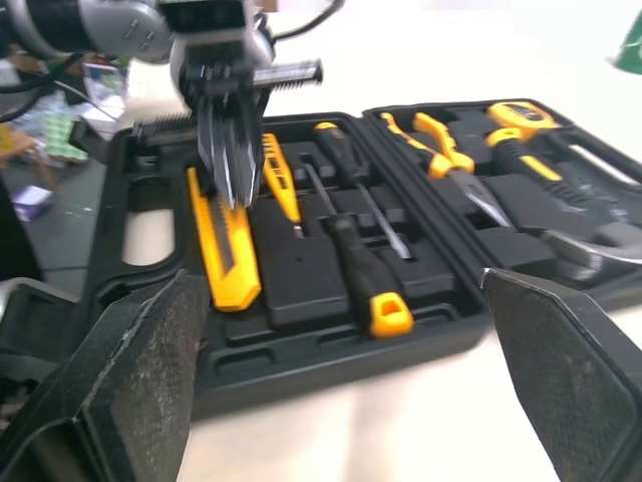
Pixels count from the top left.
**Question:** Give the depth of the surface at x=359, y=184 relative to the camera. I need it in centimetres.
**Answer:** 27 cm

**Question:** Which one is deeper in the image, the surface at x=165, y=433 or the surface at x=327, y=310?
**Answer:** the surface at x=327, y=310

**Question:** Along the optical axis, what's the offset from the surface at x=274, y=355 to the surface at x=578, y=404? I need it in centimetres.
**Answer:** -12 cm

